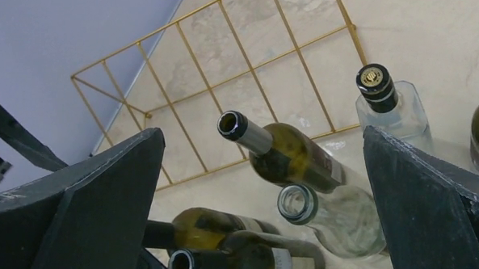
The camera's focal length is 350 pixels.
Q: Wider than 5.6 cm? I mean the black cap at (372, 78). Return a boolean.
A: False
Q: Give me the depth of the dark wine bottle at (199, 228). Answer in centimeters. Number only.
A: 40.7
